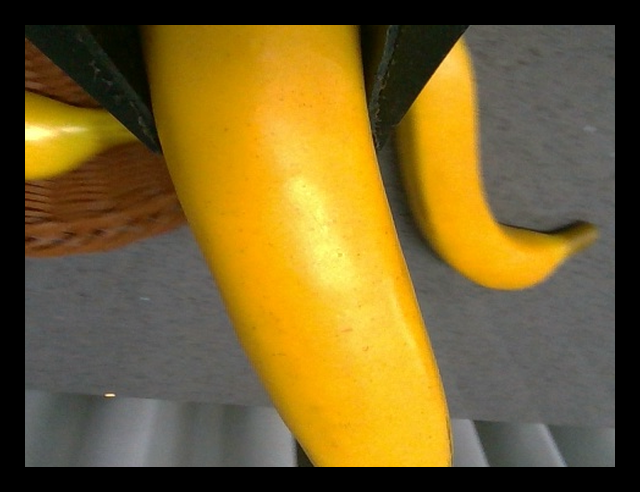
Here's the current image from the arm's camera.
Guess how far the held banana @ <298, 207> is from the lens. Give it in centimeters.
7.5
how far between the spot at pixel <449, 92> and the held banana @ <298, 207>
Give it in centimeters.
16.2
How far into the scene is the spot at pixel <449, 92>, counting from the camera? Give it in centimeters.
21.2
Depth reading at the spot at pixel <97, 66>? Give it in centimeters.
7.1
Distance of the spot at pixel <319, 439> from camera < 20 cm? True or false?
true
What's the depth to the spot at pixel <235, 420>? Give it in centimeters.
41.6
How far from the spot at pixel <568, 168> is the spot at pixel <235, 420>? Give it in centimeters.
32.2
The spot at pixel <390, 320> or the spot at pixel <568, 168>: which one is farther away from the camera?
spot at pixel <568, 168>
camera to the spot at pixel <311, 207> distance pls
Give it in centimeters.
7.5
